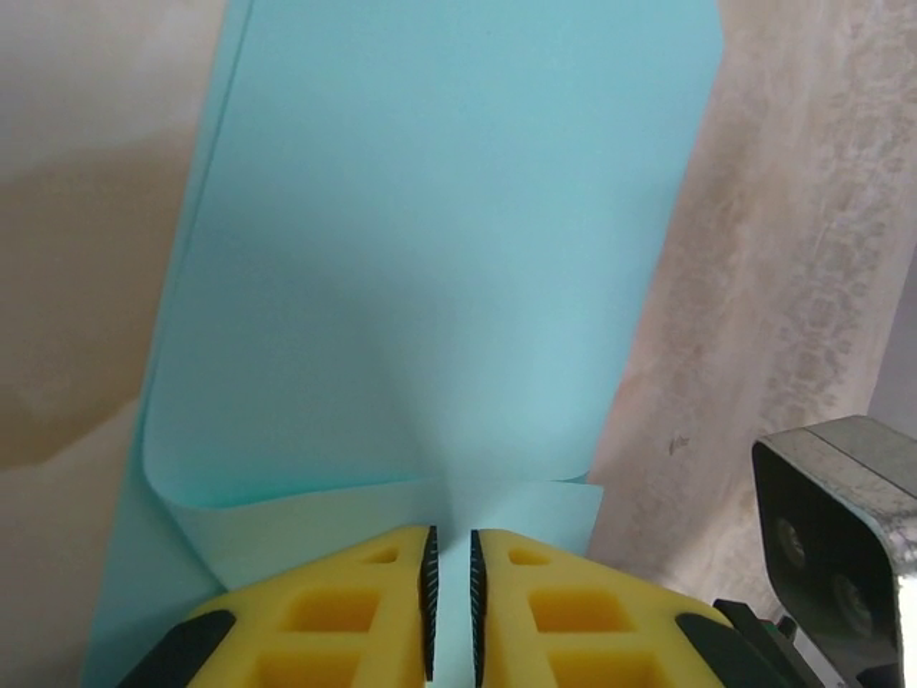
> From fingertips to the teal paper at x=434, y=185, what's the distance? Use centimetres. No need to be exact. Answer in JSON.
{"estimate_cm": 6}
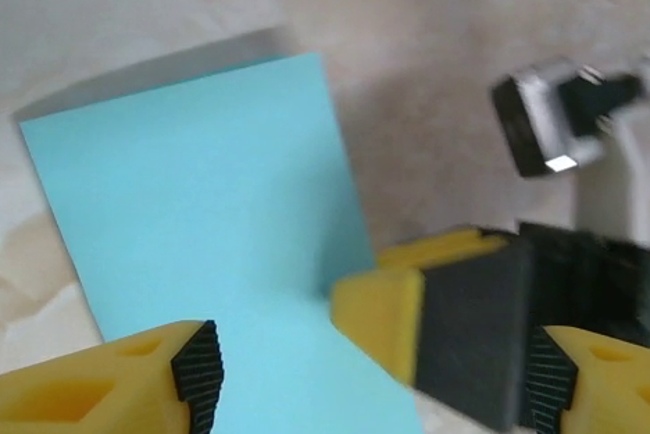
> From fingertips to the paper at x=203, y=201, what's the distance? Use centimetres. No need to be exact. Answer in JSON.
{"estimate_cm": 11}
